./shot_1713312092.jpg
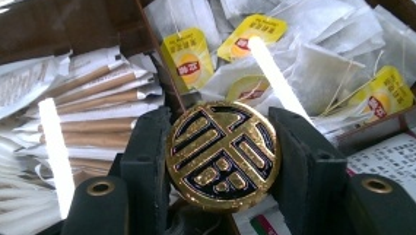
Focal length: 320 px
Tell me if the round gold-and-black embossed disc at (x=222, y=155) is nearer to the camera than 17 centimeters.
Yes.
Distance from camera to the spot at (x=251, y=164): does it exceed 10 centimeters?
No.
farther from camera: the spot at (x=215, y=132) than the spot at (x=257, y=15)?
No.
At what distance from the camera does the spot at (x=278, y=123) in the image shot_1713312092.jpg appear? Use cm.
9.1 centimeters.
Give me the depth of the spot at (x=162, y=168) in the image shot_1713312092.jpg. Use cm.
8.0 centimeters.
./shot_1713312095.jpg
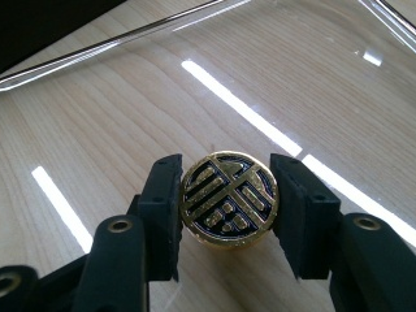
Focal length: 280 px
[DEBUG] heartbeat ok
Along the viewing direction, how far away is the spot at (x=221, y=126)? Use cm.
14.7 centimeters.
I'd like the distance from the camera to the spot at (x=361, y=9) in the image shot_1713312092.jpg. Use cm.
16.1 centimeters.
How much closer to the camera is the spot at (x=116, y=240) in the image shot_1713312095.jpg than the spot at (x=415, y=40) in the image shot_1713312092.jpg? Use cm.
9.4 centimeters.
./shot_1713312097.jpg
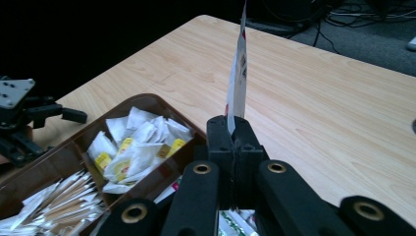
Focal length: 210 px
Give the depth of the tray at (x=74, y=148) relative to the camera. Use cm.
29.2 centimeters.
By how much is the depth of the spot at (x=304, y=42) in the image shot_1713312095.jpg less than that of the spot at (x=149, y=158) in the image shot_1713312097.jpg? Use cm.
8.8 centimeters.
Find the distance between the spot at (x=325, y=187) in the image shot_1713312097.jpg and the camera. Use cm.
24.0 centimeters.
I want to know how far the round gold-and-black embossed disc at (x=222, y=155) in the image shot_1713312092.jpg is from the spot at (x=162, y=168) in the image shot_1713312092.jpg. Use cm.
1.7 centimeters.
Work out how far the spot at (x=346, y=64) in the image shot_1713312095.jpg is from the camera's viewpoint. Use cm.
16.2 centimeters.
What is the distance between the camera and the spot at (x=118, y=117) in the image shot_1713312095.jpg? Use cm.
15.3 centimeters.
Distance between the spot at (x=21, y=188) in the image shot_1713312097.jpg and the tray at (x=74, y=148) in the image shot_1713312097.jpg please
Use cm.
7.8 centimeters.
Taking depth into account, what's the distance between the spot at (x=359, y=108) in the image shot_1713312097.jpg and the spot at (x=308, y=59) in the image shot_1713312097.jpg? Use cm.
13.2 centimeters.
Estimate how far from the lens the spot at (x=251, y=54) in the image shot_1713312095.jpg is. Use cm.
16.9 centimeters.
